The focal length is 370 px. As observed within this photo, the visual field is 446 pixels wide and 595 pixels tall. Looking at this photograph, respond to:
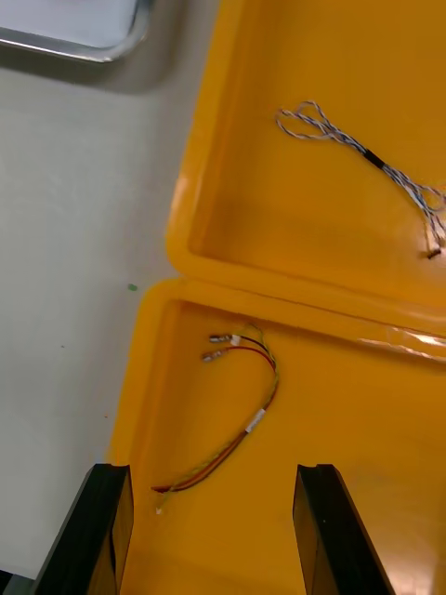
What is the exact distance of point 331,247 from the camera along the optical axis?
30.0 centimetres

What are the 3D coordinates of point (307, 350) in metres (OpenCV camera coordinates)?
(0.077, 0.045, 0.305)

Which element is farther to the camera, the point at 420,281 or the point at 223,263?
the point at 420,281

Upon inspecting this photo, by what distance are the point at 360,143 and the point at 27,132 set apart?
11.01 inches

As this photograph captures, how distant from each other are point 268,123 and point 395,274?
16.1 cm

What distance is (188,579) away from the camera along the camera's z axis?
1.050 ft

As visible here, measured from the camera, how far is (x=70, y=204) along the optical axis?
312mm

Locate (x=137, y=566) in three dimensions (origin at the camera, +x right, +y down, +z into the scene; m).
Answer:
(-0.069, 0.240, 0.322)

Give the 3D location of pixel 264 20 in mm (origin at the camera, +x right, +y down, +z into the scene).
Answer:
(40, -226, 297)

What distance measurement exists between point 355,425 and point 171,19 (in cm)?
37.3

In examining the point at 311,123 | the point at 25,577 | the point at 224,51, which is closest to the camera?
the point at 224,51

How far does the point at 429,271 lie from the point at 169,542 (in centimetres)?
32.0

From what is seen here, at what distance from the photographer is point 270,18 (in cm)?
29.6

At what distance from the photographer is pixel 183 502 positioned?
0.317 m

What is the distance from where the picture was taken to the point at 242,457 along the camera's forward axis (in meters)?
0.312

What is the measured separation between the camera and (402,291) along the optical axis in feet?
0.977

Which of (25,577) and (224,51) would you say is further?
(25,577)

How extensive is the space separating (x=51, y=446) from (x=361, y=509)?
0.901 ft

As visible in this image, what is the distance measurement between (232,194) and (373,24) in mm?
175

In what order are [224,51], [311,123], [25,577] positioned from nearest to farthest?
[224,51], [311,123], [25,577]

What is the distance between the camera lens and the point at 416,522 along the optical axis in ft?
1.003

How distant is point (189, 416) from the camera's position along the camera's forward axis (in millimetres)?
314

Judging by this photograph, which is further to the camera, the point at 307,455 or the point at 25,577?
the point at 25,577
